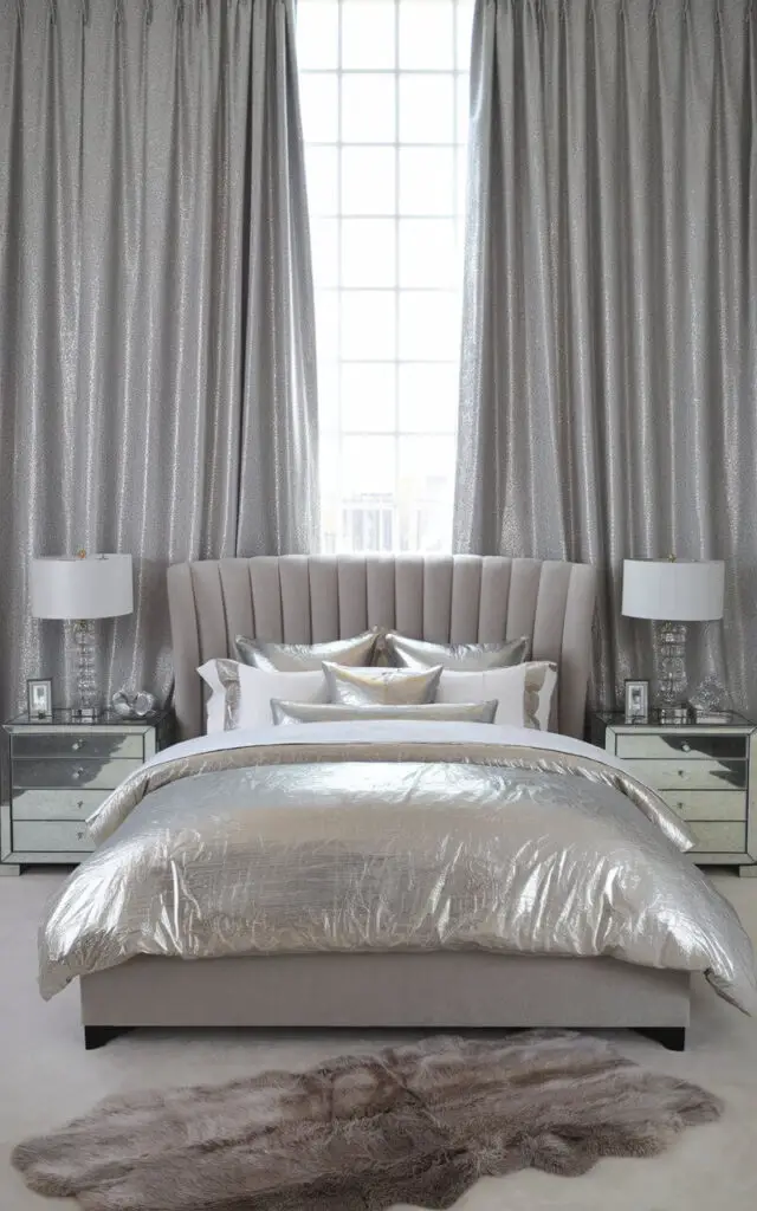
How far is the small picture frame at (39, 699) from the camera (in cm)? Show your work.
Edges: (40, 678), (39, 721)
Actual size ~ 16.8 cm
Size in the image = sqrt((40 - 39)**2 + (721 - 678)**2) = 43 px
Focal length ~ 1240 px
Distance = focal length * actual size / size in the image = 1240 * 16.8 / 43 = 484.5 cm
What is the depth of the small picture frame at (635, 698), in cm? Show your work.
Edges: (636, 679), (636, 723)
Actual size ~ 17.3 cm
Size in the image = 723 - 679 = 44 px
Distance = focal length * actual size / size in the image = 1240 * 17.3 / 44 = 487.5 cm
